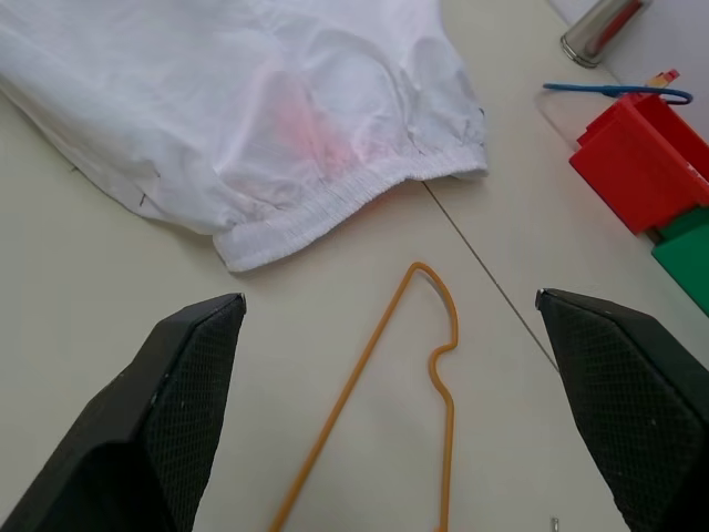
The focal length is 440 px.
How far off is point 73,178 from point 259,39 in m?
0.18

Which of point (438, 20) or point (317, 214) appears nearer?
point (317, 214)

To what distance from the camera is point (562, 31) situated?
0.55 m

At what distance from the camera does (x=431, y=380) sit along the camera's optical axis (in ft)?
0.87

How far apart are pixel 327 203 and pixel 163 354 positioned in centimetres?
20.6

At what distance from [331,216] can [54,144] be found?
0.16 m

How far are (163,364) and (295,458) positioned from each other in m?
0.17

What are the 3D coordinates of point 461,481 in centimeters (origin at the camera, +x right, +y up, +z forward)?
(6.3, -12.1, 24.3)

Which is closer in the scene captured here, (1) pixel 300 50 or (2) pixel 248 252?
(2) pixel 248 252

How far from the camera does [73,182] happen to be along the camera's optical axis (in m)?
0.24

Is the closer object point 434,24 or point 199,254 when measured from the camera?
point 199,254

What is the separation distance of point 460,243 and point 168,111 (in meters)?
0.22

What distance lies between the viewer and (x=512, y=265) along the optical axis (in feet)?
1.10

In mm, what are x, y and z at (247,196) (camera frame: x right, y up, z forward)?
(-59, 40, 254)

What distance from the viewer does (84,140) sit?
9.60 inches

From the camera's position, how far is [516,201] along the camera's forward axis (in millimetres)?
374

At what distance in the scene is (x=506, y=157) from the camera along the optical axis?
15.57 inches

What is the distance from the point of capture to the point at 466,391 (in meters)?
0.27

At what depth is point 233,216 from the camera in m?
0.24

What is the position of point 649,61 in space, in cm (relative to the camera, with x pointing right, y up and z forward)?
(37.0, 25.2, 53.3)
